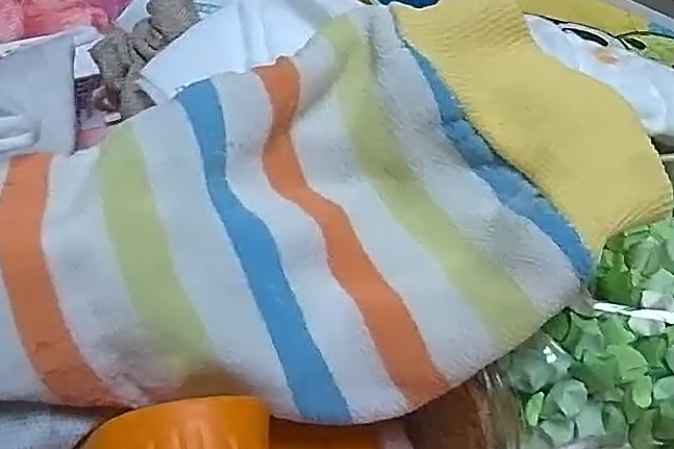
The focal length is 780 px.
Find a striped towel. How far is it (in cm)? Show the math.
Location: (329, 232)
Endpoints: (229, 74), (360, 421)
Size in pixels = √((360 − 229)² + (421 − 74)²) = 371 px
Real size ≈ 9.1 cm
Depth = focal length × real size ÷ size in pixels = 780 × 9.1 ÷ 371 = 19.1 cm
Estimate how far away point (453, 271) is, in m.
0.181
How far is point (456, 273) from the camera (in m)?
0.181
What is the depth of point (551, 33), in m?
0.279
